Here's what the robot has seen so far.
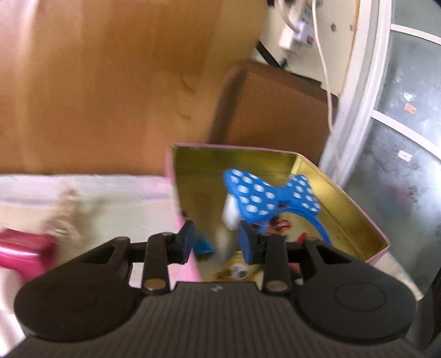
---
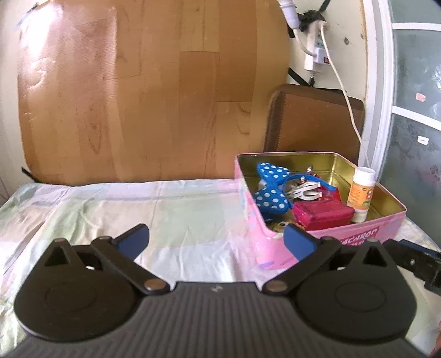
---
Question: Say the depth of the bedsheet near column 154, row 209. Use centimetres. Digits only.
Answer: 41.0

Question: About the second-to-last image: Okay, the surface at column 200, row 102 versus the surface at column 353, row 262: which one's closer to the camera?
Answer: surface at column 353, row 262

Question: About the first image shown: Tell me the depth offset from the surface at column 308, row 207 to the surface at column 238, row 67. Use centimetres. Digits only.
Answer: 6.8

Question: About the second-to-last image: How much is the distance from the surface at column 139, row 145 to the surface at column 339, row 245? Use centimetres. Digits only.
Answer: 42.3

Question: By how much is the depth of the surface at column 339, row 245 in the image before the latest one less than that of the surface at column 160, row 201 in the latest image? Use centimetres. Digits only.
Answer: 12.1

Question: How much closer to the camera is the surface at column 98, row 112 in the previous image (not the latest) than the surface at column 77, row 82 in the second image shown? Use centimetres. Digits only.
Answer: 7.4

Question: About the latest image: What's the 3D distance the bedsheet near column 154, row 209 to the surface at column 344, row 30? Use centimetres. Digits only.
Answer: 74.7

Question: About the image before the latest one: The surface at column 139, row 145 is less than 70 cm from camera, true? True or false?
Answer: true

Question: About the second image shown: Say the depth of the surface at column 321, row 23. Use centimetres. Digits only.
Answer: 34.7

